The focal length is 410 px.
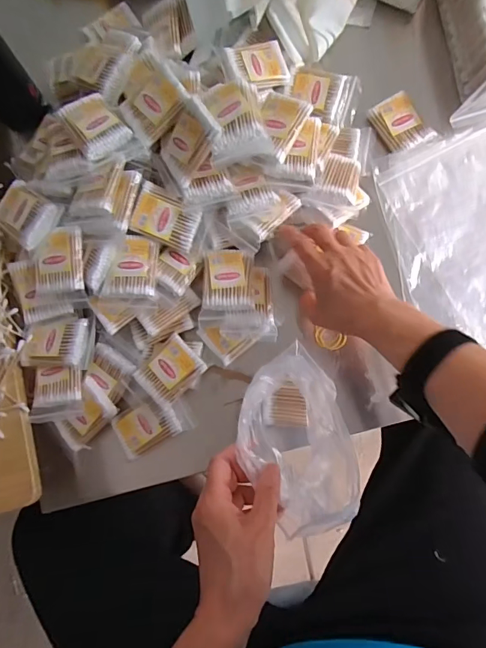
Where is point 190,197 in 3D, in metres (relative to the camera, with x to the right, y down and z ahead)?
(-0.058, -0.141, 0.454)

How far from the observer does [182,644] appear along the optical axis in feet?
0.87

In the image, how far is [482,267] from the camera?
47.9cm

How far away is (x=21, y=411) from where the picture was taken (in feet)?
1.50

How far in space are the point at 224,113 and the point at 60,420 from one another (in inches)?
15.32

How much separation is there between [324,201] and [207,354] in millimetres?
225

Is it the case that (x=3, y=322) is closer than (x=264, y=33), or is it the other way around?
(x=3, y=322)

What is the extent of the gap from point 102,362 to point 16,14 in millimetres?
551

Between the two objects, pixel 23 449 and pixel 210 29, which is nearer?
pixel 23 449

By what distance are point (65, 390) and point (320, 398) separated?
29.0 centimetres

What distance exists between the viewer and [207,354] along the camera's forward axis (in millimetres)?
500

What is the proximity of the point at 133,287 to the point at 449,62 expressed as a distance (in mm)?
485

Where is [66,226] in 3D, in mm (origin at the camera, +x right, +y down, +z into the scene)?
(-191, -106, 444)

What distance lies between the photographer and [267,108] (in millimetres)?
448

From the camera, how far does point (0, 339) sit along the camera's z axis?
464 mm

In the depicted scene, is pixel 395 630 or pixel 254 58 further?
pixel 254 58

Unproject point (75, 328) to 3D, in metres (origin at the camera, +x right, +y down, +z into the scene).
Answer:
(-0.191, 0.005, 0.467)

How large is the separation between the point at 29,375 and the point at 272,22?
0.52 metres

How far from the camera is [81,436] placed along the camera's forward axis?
1.553 feet

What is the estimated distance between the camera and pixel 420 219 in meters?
0.49

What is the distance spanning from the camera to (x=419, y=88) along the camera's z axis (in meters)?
0.58
